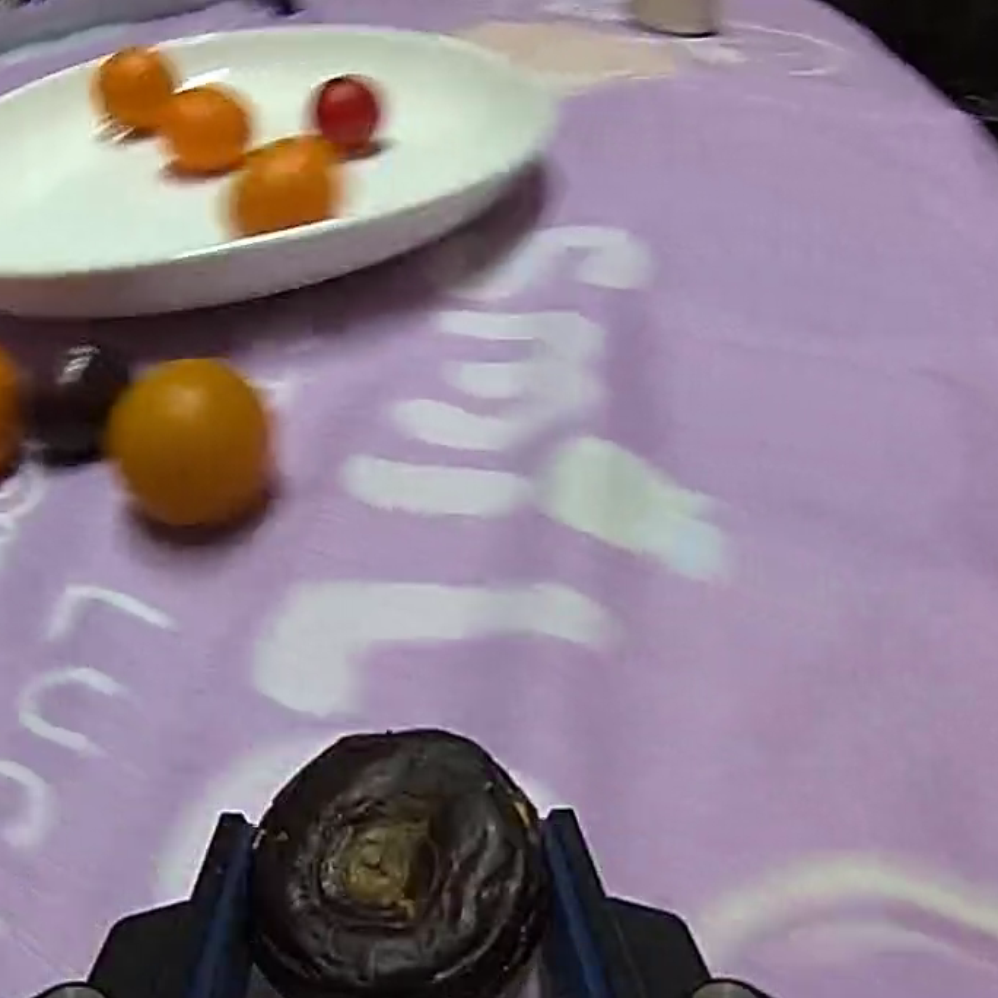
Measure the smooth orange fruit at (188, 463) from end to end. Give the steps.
Real size ~ 3.5 cm
Opposite edges: (188, 359), (188, 527)
Apparent size = 527 - 359 = 168 px
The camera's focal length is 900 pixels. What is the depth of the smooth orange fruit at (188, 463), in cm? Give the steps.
Distance from the camera = focal length * real size / apparent size = 900 * 3.5 / 168 = 18.8 cm
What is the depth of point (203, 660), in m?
0.170
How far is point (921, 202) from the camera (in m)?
0.291
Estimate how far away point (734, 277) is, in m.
0.252
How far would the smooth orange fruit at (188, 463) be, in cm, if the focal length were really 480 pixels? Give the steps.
Distance from the camera = focal length * real size / apparent size = 480 * 3.5 / 168 = 10.0 cm
